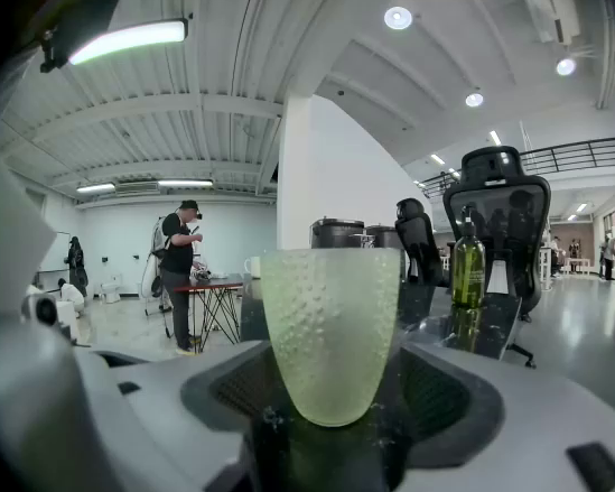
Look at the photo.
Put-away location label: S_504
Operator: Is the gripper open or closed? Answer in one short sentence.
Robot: The gripper is open, with its two fingers apart on either side.
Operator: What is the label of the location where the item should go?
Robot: S_504
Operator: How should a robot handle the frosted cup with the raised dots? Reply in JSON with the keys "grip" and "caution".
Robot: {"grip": "hold it by the sides with gentle, even pressure", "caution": "keep it upright and avoid knocking it, as it may be breakable"}
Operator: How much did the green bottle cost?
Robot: Can't tell from the photo.
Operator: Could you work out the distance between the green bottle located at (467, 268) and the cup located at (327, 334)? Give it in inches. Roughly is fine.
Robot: 12 in
